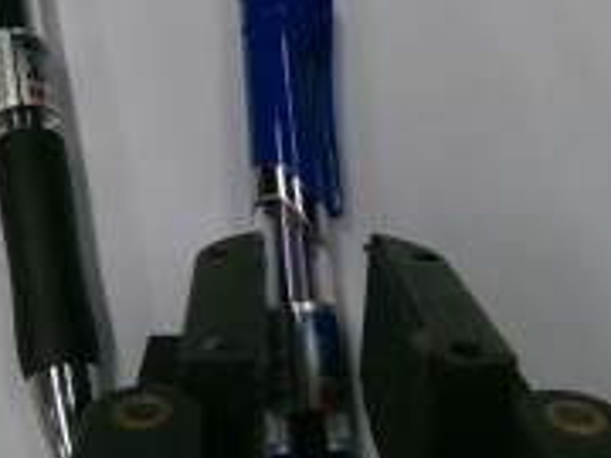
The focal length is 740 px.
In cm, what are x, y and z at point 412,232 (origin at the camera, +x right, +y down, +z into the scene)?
(1.7, 0.1, 12.2)

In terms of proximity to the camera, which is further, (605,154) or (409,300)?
(605,154)

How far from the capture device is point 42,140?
11.4cm

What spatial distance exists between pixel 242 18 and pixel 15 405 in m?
0.073

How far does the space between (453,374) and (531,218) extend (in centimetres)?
6.1

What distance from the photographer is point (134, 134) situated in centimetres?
12.6

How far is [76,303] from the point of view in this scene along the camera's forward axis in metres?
0.106

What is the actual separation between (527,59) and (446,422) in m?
0.085

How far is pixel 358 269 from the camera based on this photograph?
0.389ft

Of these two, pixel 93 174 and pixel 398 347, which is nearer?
pixel 398 347

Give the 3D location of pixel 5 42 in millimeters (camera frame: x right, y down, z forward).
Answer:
(-50, -31, 119)

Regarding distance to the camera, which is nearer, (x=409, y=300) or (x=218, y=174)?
(x=409, y=300)

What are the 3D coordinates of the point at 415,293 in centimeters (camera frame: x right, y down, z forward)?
(1.2, 0.7, 8.0)

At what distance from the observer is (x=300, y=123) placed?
0.386 feet

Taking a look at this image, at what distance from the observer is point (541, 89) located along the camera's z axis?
0.436ft

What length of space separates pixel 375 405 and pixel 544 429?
0.024 meters

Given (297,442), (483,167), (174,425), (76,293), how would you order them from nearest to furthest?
1. (174,425)
2. (297,442)
3. (76,293)
4. (483,167)

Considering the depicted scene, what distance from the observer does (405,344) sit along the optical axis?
76 millimetres

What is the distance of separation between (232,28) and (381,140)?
0.035 m

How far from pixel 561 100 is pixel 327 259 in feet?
0.178

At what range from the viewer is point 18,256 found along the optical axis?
0.350 feet

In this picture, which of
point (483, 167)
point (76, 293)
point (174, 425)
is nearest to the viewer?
point (174, 425)

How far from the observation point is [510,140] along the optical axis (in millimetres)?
129
